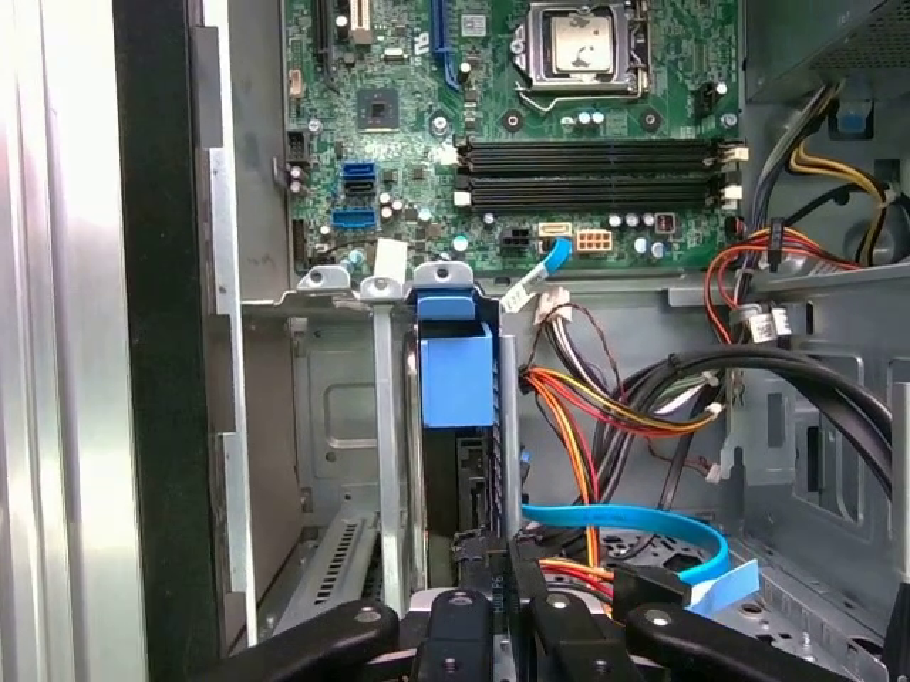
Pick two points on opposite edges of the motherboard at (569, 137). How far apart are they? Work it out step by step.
Real size ≈ 24.4 cm
Edges: (287, 137), (737, 137)
Size in pixels = 737 - 287 = 450 px
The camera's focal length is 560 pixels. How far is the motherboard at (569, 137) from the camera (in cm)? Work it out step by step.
Distance = focal length · real size / size in pixels = 560 · 24.4 / 450 = 30.4 cm
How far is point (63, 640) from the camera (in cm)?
32.2
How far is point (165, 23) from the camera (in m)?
0.143
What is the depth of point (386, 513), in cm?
17.0
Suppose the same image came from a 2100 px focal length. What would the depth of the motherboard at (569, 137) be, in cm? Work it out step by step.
Distance = focal length · real size / size in pixels = 2100 · 24.4 / 450 = 113.9 cm
